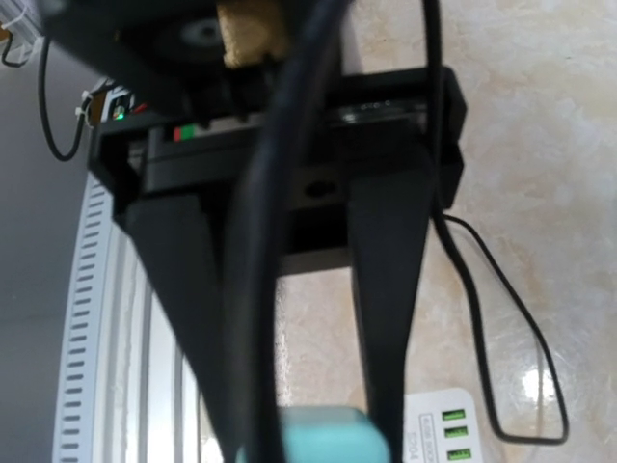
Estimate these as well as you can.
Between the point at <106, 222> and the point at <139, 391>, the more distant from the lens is the point at <106, 222>.
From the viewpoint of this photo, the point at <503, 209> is 0.330 meters away.
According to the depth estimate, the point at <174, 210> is 0.111 meters from the camera.
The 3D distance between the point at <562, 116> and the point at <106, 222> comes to 0.396 meters.
